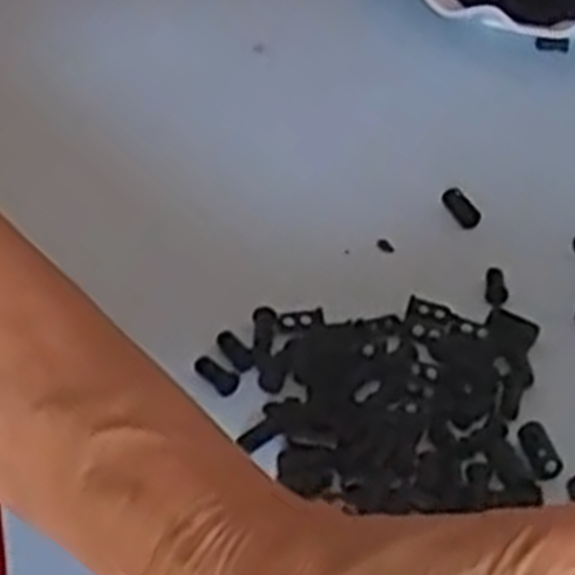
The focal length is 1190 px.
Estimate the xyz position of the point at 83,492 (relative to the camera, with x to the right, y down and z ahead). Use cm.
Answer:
(-4.1, 4.2, 24.5)

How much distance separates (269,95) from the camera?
591mm

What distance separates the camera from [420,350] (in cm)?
40.9

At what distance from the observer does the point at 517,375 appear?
39.7 cm

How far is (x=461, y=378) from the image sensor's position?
398 mm

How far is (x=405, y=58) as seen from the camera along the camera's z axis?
0.611 metres

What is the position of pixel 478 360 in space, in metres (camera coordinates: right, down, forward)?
(0.066, 0.025, 0.407)

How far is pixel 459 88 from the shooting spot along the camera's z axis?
59.4 cm

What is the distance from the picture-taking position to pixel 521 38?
0.609 meters

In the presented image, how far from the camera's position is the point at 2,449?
274mm

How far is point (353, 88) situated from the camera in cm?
60.2

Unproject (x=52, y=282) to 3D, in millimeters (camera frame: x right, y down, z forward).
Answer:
(-59, -1, 305)
